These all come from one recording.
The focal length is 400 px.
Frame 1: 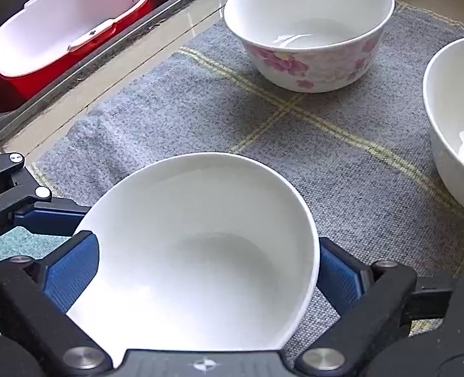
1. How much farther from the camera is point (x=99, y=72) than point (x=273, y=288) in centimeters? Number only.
19.6
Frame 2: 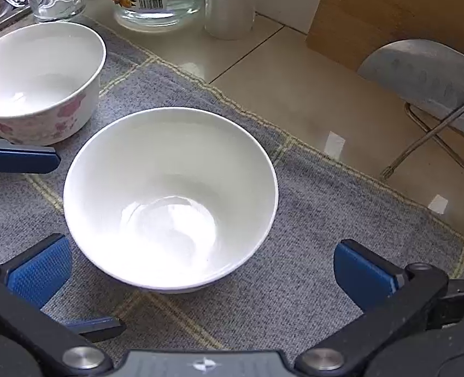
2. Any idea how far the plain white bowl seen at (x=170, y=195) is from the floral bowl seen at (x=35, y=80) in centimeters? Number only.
15.6
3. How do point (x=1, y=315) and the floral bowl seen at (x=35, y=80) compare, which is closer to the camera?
point (x=1, y=315)
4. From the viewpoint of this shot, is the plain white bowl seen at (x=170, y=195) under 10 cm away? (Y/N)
N
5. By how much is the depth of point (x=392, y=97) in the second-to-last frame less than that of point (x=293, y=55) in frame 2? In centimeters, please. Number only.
11.8
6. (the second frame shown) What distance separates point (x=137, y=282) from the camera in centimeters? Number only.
17.0
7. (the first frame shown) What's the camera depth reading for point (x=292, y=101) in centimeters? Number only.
25.9
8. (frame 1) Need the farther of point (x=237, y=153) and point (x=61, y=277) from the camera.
point (x=237, y=153)
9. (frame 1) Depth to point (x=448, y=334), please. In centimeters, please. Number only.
6.1
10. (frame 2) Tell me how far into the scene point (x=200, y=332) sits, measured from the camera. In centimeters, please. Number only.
21.2
